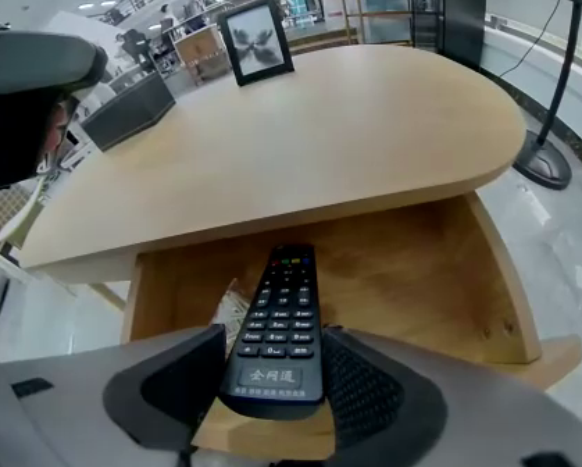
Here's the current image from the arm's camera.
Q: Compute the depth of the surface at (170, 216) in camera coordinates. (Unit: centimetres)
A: 14.9
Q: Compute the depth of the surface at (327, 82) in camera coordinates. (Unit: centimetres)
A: 24.3
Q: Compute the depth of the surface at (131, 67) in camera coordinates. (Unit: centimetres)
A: 238.7
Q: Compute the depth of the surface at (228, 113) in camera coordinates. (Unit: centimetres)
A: 25.5
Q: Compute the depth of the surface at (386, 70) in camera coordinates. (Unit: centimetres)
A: 23.7
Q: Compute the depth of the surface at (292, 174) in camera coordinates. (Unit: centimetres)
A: 14.4
